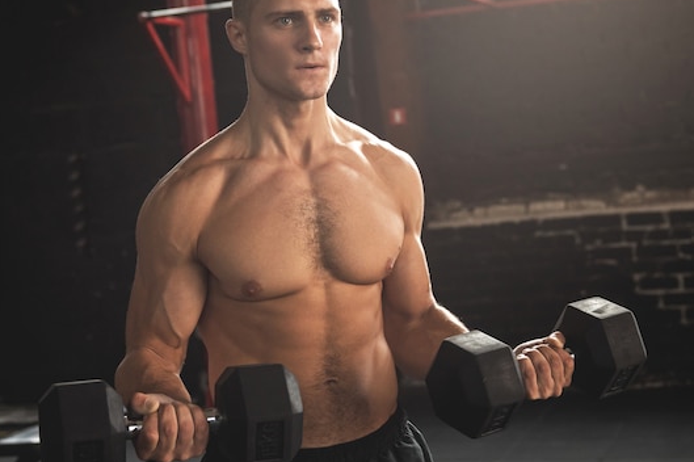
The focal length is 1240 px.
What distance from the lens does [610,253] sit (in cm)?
598

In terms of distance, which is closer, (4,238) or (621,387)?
(621,387)

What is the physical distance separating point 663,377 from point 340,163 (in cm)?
431

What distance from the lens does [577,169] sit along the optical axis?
6026 mm

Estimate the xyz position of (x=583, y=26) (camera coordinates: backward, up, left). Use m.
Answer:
(-5.93, 0.98, -1.13)

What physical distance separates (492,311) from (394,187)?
421 cm

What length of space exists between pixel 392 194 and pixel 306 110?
0.20 m

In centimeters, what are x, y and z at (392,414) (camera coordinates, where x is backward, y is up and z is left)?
(-210, -31, -8)

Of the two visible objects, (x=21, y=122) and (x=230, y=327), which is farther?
(x=21, y=122)

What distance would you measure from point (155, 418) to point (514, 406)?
0.51 m

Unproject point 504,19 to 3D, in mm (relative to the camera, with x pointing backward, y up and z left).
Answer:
(-6034, 1036, -770)

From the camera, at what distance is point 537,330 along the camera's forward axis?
6127mm

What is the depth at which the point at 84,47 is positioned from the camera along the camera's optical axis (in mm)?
6563

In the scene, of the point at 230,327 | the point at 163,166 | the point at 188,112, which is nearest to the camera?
the point at 230,327

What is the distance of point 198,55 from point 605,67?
197 centimetres

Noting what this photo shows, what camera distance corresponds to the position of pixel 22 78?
6.66 meters

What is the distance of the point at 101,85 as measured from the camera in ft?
21.5

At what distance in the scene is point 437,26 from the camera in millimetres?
6138

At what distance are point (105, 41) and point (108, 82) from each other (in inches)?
8.4

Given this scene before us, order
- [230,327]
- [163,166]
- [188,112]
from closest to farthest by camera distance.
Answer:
[230,327] → [188,112] → [163,166]

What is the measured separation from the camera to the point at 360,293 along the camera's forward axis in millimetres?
2014

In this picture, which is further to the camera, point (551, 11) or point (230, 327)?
point (551, 11)

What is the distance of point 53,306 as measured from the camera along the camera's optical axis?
6756 mm
